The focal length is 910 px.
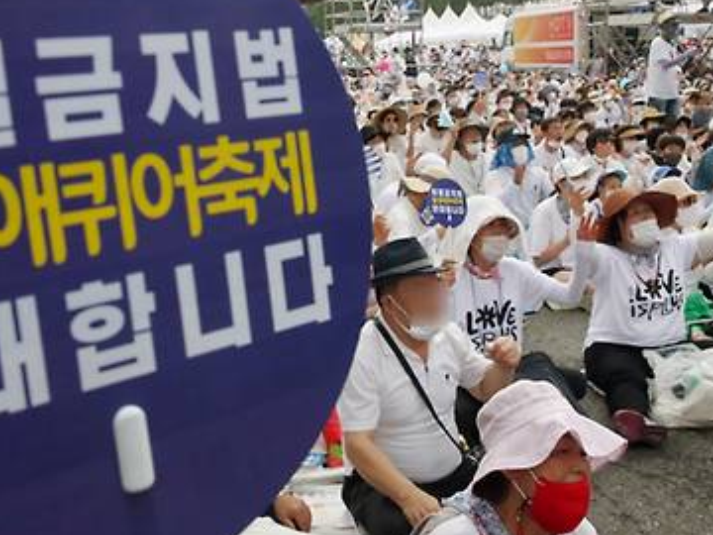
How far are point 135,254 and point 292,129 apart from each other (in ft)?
0.89

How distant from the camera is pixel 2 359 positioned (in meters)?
0.92

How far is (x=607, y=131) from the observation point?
32.1 feet

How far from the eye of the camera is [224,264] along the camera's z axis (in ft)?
3.54

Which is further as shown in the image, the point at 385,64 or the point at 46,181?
the point at 385,64

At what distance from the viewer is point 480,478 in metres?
2.35

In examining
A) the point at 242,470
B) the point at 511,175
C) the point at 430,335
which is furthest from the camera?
the point at 511,175

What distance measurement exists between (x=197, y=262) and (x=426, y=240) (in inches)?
187

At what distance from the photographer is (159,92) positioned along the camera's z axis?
1.02m

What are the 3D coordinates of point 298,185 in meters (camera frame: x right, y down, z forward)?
(-0.07, -0.11, 1.15)

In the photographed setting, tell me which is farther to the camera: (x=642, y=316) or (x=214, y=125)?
(x=642, y=316)

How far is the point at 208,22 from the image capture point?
1.07 meters

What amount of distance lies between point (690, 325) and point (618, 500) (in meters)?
2.30

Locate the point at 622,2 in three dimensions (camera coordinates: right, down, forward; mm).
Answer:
(7120, -7074, 24160)

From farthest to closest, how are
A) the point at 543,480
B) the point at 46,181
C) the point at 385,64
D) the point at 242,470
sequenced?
1. the point at 385,64
2. the point at 543,480
3. the point at 242,470
4. the point at 46,181

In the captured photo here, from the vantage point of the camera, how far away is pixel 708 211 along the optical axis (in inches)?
313

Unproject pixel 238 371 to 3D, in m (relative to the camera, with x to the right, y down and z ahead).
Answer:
(-0.14, 0.13, 1.10)

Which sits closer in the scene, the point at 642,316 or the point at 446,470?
the point at 446,470

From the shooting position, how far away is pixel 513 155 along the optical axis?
9.58 m

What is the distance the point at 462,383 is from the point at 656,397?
1.98 m

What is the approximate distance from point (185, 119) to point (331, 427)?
147 inches

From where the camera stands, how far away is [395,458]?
142 inches

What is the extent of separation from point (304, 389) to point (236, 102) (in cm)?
37
